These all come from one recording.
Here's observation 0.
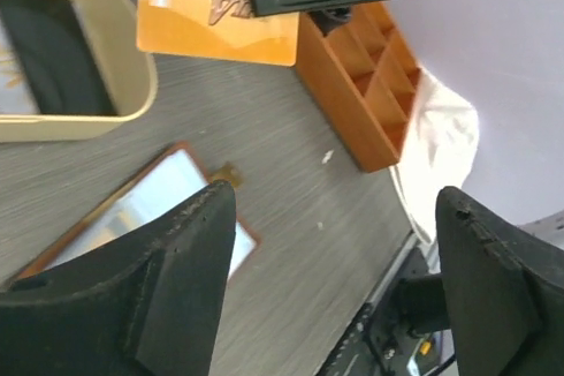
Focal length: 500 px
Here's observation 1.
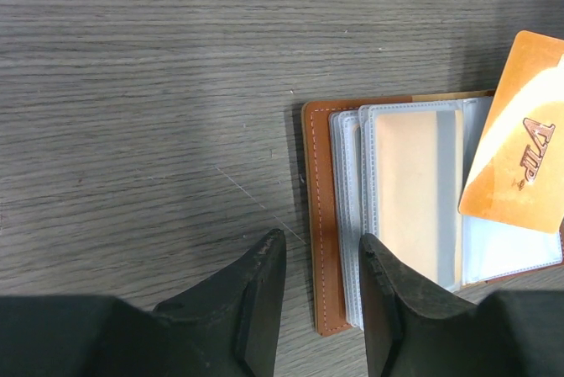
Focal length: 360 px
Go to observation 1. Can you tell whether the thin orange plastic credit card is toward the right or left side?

Right

